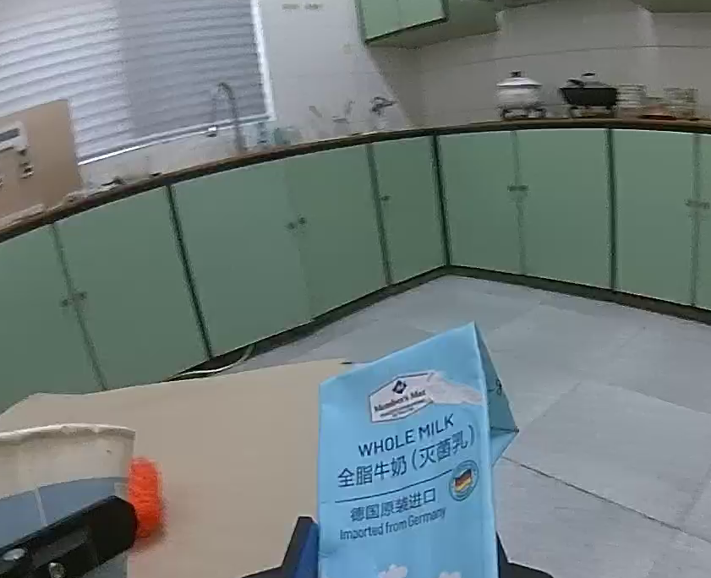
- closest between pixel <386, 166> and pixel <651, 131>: pixel <651, 131>
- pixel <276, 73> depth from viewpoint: 2.56 m
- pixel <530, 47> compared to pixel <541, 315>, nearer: pixel <541, 315>
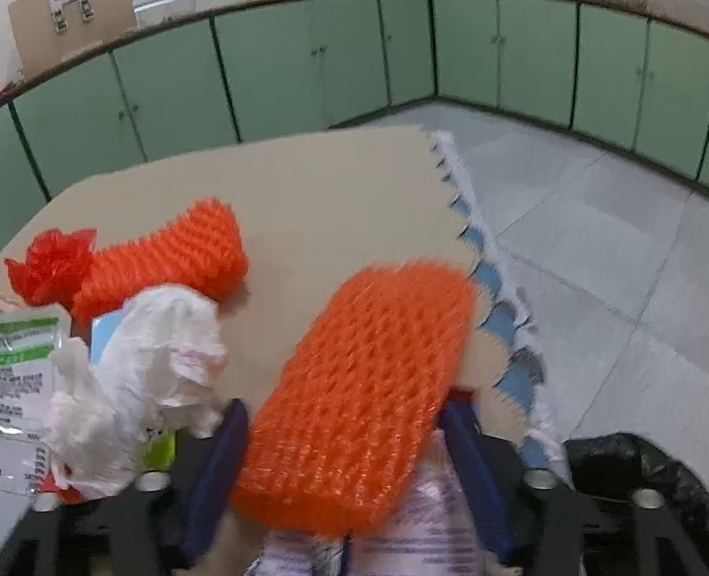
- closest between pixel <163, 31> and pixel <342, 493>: pixel <342, 493>
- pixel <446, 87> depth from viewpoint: 2.19 m
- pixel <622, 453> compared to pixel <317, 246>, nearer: pixel <317, 246>
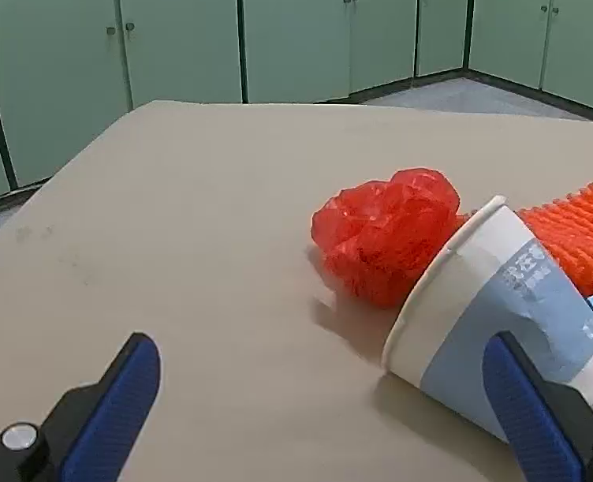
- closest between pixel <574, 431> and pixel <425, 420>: pixel <574, 431>
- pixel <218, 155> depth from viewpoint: 0.40 m
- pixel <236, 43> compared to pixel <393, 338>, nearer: pixel <393, 338>
